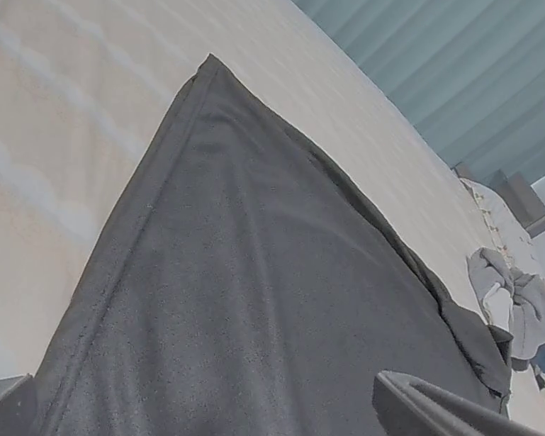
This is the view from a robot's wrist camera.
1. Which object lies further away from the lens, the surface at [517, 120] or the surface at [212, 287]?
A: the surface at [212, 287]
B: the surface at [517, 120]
B: the surface at [517, 120]
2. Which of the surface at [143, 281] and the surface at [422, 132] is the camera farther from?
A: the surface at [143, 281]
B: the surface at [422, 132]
B: the surface at [422, 132]
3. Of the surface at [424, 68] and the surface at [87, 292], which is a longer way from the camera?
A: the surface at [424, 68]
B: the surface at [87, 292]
A: the surface at [424, 68]
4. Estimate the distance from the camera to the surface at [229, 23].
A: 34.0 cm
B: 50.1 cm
B: 50.1 cm
